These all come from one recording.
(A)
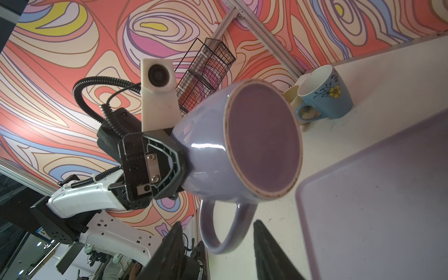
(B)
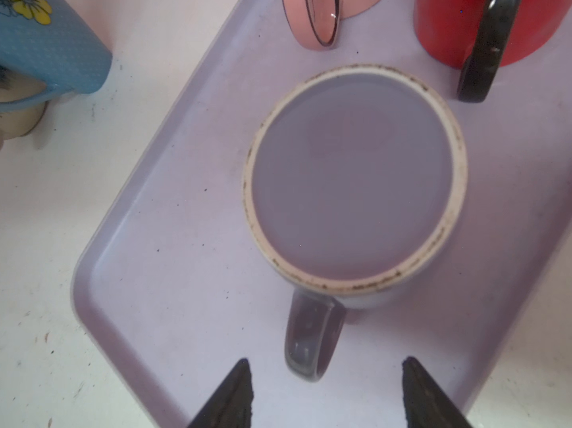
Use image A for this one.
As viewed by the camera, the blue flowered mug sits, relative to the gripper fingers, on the right.
